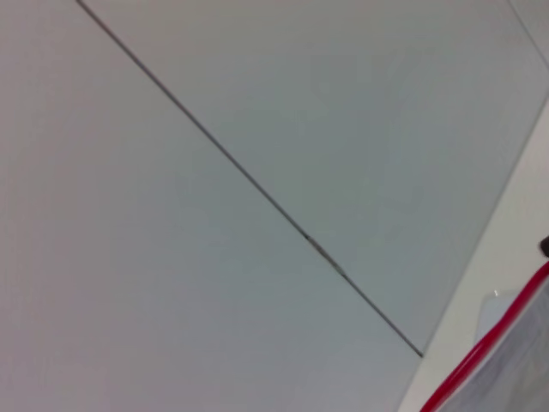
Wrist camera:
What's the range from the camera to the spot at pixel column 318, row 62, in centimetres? 44.9 centimetres
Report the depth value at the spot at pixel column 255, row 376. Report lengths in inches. 15.9 inches
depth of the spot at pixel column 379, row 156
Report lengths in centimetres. 48.0 centimetres
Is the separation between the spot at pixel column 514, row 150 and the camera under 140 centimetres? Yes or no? yes
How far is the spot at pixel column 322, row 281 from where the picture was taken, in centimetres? 44.1 centimetres
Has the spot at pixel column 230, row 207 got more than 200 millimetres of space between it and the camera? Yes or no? yes
